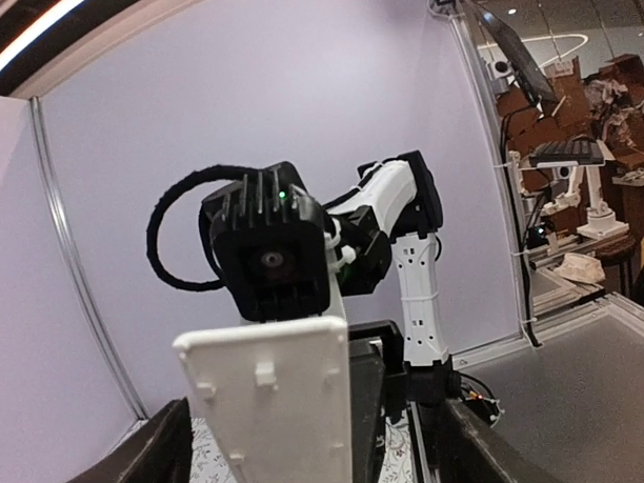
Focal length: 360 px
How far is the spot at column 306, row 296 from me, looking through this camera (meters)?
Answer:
0.127 m
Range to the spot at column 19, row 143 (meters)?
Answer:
0.664 m
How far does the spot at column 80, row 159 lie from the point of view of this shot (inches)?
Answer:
29.1 in
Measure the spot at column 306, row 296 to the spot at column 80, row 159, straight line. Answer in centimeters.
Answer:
88.3 cm
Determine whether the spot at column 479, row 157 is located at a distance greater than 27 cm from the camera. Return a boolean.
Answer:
true
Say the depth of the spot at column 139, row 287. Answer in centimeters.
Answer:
78.6 cm
